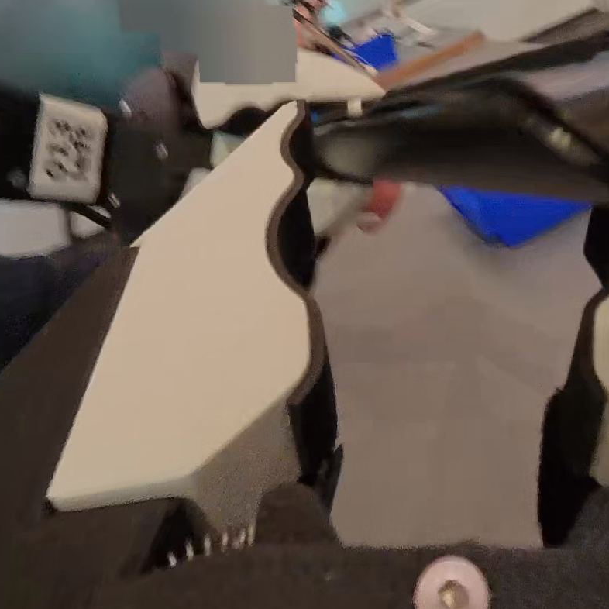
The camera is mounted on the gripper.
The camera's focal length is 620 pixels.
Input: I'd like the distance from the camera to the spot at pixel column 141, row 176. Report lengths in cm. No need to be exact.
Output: 27 cm.
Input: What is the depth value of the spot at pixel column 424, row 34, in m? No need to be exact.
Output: 2.41 m.
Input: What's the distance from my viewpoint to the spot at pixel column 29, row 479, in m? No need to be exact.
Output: 0.07 m.
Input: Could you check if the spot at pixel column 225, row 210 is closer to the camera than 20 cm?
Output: Yes.
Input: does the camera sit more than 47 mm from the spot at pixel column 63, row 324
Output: Yes.
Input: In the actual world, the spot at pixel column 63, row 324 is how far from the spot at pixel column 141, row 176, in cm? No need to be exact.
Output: 19 cm.
